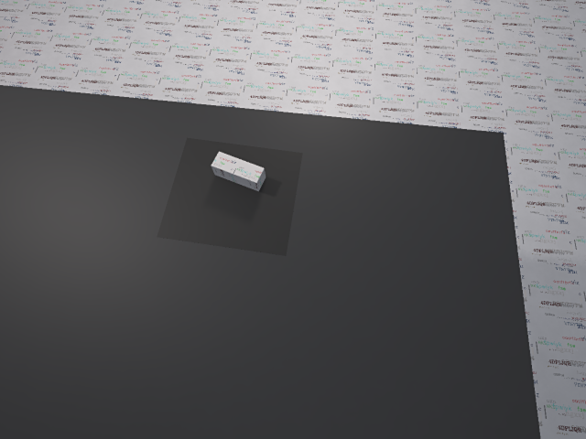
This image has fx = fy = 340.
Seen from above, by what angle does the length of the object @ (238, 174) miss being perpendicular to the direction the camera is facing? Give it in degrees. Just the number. 23
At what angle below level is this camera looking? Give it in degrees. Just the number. 69
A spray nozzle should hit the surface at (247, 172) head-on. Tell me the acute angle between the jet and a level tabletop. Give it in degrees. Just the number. 90
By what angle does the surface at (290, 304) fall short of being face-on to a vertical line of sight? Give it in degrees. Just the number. 0
